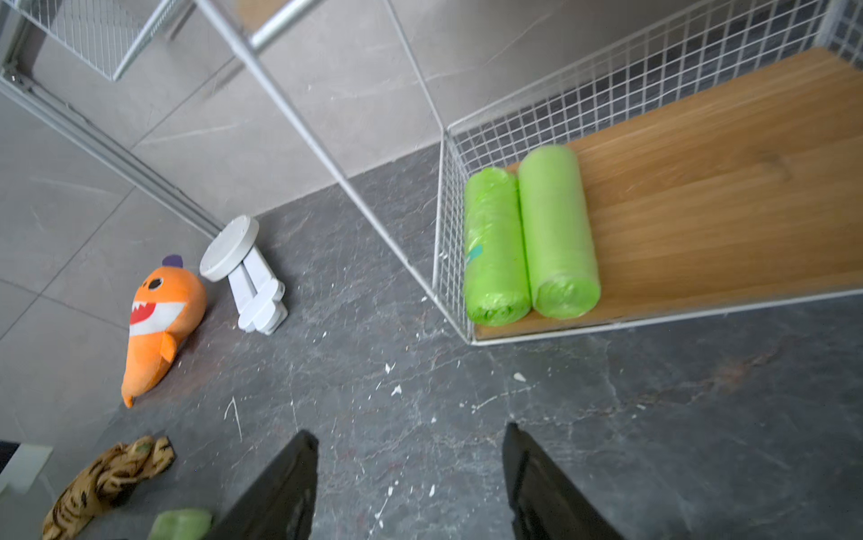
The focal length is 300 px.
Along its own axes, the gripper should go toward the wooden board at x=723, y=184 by 9 inches to the right and 2 inches up.
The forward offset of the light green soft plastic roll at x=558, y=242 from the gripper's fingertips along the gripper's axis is 5 inches.
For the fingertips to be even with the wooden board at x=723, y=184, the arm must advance 6 inches.
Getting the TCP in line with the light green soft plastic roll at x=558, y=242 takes 4 inches to the right and 0 inches up.
